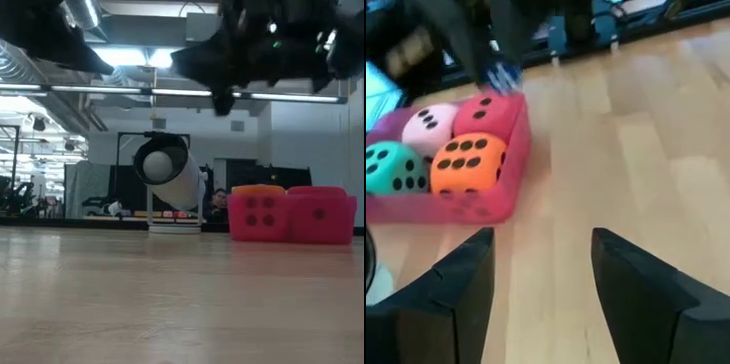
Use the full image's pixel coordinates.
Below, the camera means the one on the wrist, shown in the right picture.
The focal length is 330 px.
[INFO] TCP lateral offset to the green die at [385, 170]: Left by 16.8 centimeters.
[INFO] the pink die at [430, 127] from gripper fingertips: 37.0 centimeters.
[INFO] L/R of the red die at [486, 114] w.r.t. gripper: Left.
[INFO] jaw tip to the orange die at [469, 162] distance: 27.1 centimeters.
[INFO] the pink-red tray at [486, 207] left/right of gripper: Left.
